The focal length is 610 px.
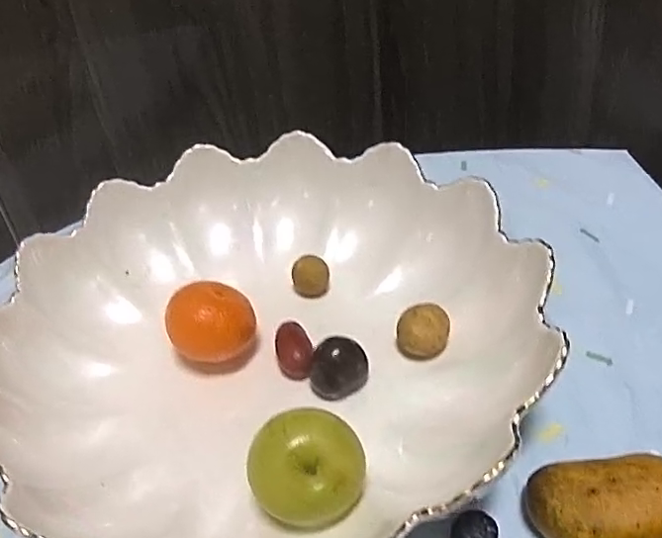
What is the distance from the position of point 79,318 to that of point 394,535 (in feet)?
0.734

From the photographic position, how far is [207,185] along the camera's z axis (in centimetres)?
37.4

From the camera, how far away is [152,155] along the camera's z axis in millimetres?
549

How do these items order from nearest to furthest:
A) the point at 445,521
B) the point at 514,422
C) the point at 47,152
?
the point at 514,422
the point at 445,521
the point at 47,152

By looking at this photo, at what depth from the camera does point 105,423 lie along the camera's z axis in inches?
11.37

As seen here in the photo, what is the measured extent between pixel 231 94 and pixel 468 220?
34.2 centimetres

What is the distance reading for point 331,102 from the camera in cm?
67.4

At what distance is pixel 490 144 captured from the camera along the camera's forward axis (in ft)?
2.064

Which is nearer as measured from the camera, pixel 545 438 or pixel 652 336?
pixel 545 438

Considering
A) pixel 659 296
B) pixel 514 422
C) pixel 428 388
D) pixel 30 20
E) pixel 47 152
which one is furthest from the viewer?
pixel 47 152

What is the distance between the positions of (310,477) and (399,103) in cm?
56.3

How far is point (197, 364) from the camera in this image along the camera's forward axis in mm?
320

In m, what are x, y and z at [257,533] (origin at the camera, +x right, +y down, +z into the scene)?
(-0.032, 0.110, 0.236)

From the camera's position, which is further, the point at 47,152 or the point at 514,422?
the point at 47,152

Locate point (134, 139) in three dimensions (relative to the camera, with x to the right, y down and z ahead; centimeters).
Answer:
(-17.7, -12.3, 52.8)

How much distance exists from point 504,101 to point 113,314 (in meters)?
0.436

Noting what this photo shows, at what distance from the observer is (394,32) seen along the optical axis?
65.1cm

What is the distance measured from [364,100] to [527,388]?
0.540m

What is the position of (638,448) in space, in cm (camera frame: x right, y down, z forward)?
(15.1, 8.2, 26.0)

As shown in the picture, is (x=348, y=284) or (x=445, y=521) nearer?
(x=445, y=521)

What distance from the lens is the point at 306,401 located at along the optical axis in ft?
0.964

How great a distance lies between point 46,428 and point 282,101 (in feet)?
1.473

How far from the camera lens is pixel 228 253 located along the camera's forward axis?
0.371m
